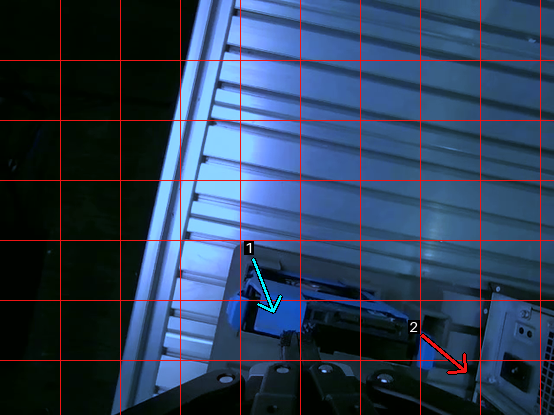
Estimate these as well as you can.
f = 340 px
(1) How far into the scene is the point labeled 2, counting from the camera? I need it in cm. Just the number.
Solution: 35.0
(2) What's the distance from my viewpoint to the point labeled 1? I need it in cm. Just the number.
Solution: 19.1
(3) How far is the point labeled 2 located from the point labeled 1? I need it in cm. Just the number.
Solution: 27.6
